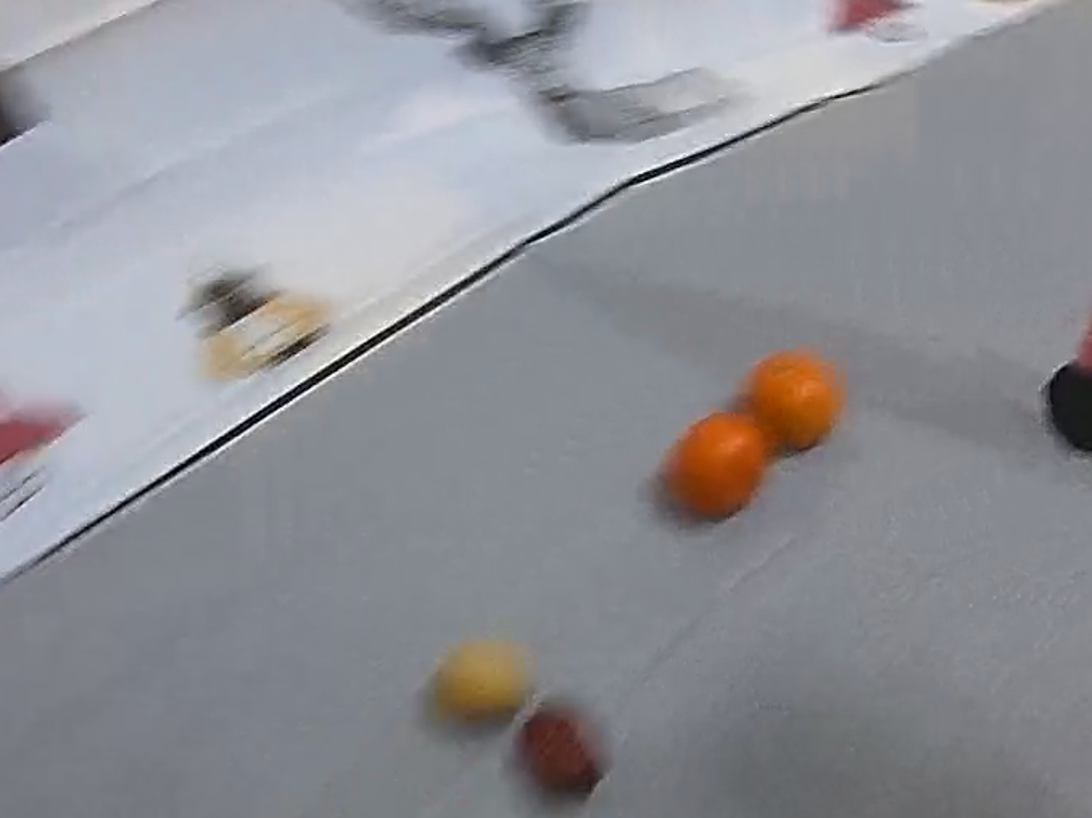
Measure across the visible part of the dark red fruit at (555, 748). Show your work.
True size ≈ 3.1 cm
Endpoints: (526, 715), (593, 791)
Size in pixels = √((593 − 526)² + (791 − 715)²) = 101 px
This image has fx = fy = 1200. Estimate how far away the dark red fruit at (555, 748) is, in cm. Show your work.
Depth = focal length × true size ÷ size in pixels = 1200 × 3.1 ÷ 101 = 36.8 cm
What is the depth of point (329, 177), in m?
0.565
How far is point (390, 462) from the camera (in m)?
0.460
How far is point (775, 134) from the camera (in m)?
0.596
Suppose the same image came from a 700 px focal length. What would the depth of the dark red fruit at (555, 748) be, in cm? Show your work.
Depth = focal length × true size ÷ size in pixels = 700 × 3.1 ÷ 101 = 21.5 cm
